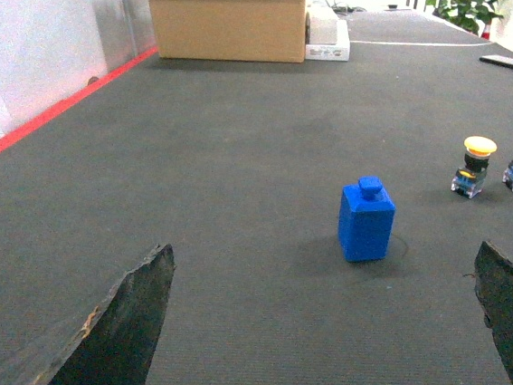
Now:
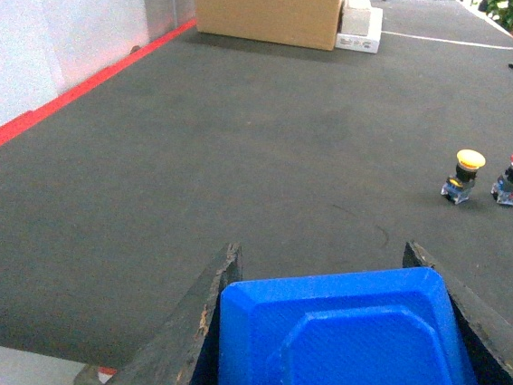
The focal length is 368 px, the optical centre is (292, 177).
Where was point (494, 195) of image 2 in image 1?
[507, 183]
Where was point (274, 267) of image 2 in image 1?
[281, 299]
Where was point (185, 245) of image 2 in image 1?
hidden
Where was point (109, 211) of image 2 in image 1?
[69, 257]
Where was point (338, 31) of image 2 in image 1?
[307, 42]
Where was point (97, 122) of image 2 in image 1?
[51, 158]
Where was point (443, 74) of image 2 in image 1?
[419, 73]
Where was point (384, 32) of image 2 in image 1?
[351, 41]
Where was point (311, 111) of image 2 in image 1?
[292, 122]
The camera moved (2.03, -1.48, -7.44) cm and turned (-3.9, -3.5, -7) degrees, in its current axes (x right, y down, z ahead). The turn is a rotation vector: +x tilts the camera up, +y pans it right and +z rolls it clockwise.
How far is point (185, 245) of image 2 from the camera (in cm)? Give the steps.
Match in image 1: hidden, so can't triangulate
Estimated depth ≈ 46.1 cm
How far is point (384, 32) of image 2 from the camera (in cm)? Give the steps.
Match in image 1: (351, 41)
Lens distortion: small
Without the rotation = (351, 41) rotated by (3.9, 3.5, 7) degrees = (395, 20)
Shift in y = 20 - 32 = -12 px
Pixels from centre = 20 - 177 = -157 px
Depth = (focal length × move down - pixels from centre × move ahead) / shift = (368 × (-1.48) - (-157) × (-7.44)) / (-12) = (-544.64 - 1168.08) / (-12) = -1712.72 / (-12) = 142.7 cm
